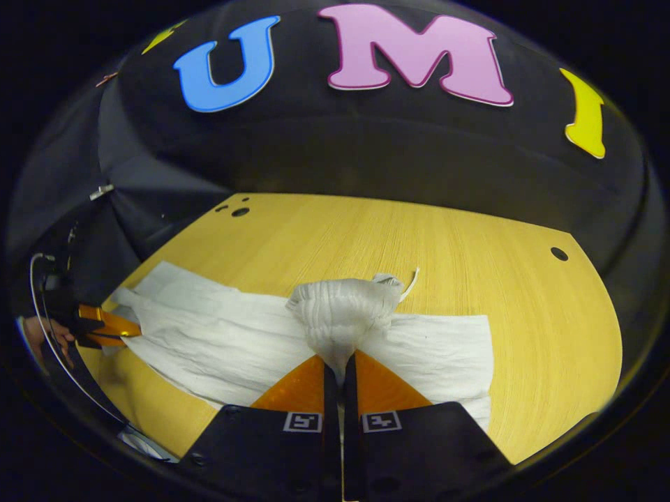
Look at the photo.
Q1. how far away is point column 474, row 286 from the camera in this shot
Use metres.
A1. Looking through the camera, point column 474, row 286 is about 0.304 metres away.

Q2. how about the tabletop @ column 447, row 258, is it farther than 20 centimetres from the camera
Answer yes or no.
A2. Yes.

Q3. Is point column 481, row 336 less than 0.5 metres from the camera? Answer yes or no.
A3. Yes.

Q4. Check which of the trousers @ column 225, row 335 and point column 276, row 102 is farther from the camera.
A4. Of the trousers @ column 225, row 335 and point column 276, row 102, the one with the larger depth is point column 276, row 102.

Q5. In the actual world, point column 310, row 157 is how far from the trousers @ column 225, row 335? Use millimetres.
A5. The estimated distance from the trousers @ column 225, row 335 to point column 310, row 157 is 482 millimetres.

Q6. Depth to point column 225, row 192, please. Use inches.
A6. The z-distance from the camera to point column 225, row 192 is 26.4 inches.

